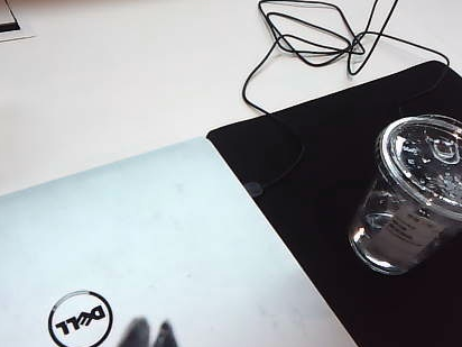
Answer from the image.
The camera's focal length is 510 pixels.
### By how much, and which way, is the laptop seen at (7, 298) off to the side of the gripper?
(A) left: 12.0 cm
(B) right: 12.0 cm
A

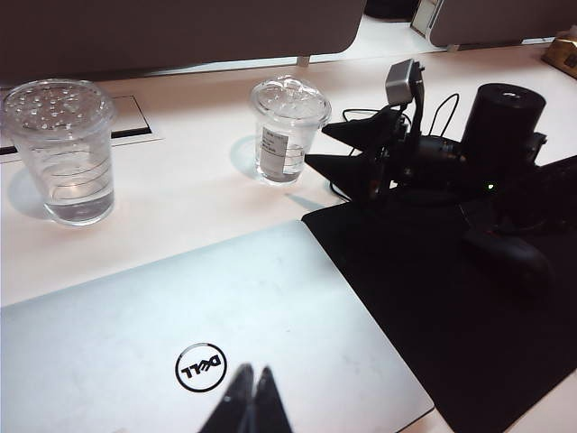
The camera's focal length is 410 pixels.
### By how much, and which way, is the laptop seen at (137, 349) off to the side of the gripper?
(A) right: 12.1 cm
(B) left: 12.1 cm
B

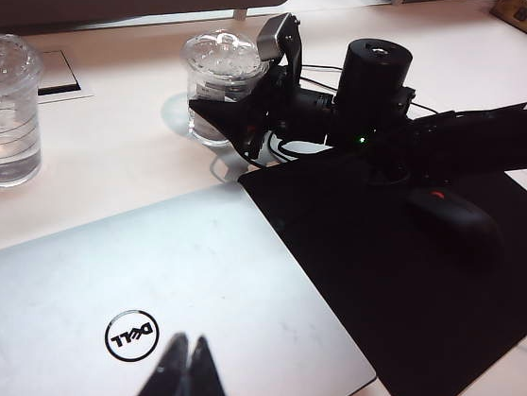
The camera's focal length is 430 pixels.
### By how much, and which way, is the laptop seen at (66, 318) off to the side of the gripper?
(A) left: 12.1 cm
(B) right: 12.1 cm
A

